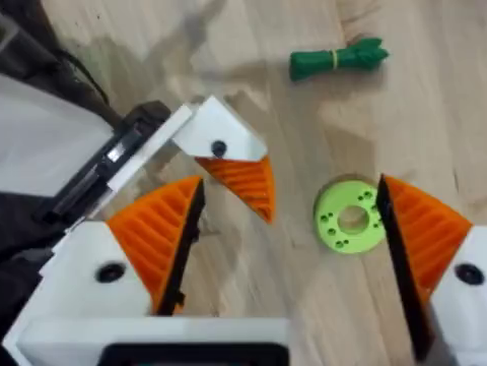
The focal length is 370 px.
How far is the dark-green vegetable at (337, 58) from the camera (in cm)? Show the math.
Actual size ≈ 10.7 cm
Edges: (289, 65), (386, 51)
Apparent size = √((386 - 289)² + (65 - 51)²) = 98 px
Depth = focal length × actual size / apparent size = 370 × 10.7 / 98 = 40.4 cm
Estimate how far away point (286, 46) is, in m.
0.424
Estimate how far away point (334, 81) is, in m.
0.435
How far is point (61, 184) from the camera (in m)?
0.233
